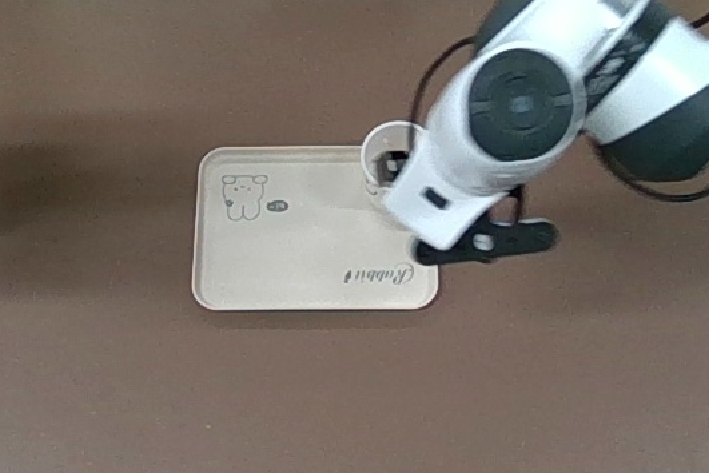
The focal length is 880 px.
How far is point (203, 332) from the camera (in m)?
1.084
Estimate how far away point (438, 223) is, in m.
0.675
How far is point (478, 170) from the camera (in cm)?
56.0
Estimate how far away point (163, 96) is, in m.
1.201
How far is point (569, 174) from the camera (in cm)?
115.0
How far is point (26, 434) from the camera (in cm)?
104.7
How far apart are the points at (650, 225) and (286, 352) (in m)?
0.489
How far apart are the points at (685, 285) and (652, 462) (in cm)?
22.0
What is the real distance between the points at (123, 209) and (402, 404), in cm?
43.3
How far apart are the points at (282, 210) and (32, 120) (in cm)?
36.7
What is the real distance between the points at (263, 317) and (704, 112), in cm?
64.5
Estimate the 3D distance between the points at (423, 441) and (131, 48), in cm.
66.0
